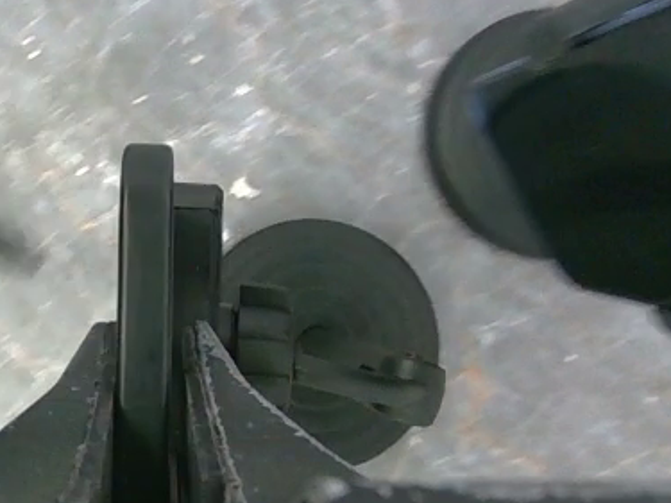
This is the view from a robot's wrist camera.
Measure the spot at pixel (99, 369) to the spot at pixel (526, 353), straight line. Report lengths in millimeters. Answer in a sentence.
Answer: I get 293 millimetres.
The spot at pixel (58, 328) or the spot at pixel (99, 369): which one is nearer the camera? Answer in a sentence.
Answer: The spot at pixel (99, 369) is closest.
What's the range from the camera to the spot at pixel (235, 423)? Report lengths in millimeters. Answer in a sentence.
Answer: Its depth is about 93 millimetres.
